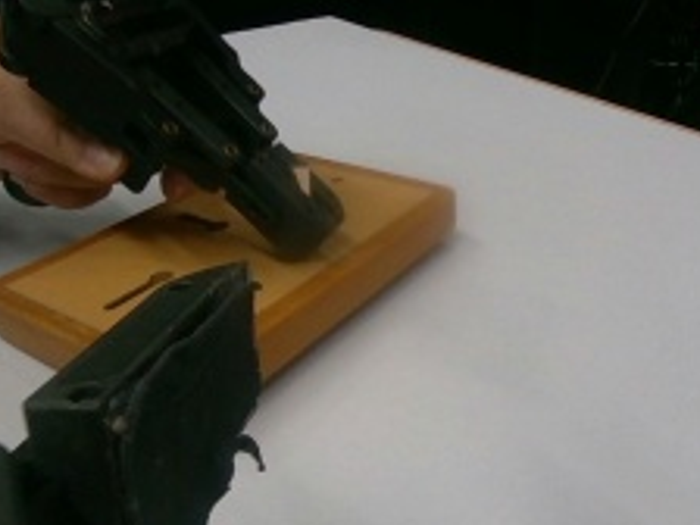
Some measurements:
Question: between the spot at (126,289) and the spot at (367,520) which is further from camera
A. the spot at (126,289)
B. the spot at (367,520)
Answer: A. the spot at (126,289)

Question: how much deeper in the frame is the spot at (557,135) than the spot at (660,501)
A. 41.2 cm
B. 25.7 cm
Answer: B. 25.7 cm

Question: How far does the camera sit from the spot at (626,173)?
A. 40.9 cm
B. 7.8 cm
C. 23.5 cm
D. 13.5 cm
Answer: A. 40.9 cm

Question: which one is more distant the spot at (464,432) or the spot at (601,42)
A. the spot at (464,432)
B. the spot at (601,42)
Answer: B. the spot at (601,42)

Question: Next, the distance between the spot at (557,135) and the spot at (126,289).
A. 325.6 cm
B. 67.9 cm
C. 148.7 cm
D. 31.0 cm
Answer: D. 31.0 cm

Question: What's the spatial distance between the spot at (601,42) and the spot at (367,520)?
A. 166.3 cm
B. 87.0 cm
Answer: A. 166.3 cm

